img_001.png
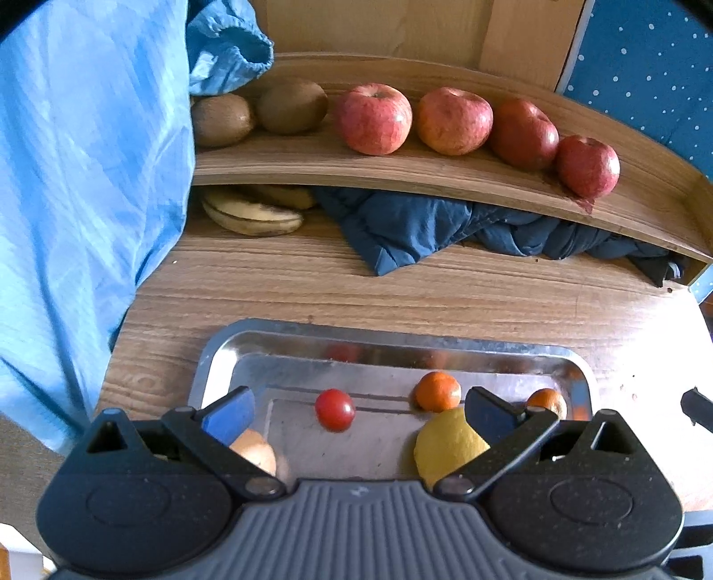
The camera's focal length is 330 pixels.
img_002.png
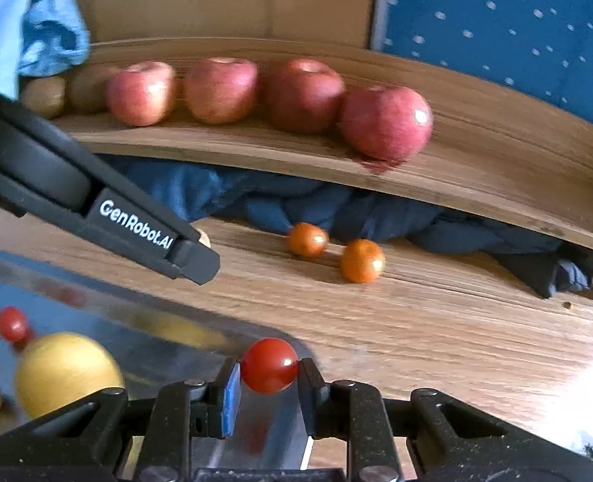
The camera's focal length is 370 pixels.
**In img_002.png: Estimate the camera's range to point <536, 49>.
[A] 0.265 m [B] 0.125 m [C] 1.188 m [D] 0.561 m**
A

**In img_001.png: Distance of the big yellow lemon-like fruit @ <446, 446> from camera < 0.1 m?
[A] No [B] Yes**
A

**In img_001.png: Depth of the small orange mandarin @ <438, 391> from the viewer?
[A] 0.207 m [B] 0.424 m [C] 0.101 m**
A

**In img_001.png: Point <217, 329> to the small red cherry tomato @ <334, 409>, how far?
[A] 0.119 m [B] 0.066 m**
A

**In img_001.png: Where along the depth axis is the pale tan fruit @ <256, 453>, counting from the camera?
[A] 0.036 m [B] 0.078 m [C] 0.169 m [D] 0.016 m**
C

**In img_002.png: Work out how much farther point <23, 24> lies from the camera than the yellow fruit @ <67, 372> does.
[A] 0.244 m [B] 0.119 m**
B

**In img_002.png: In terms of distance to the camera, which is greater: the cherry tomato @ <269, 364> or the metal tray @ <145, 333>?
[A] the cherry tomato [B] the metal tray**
B

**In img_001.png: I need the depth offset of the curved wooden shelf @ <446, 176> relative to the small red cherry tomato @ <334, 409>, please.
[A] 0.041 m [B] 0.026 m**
A

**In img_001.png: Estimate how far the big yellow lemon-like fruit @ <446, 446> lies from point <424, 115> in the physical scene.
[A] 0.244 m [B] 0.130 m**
A

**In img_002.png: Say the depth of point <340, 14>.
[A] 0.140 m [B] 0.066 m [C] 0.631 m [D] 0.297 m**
D

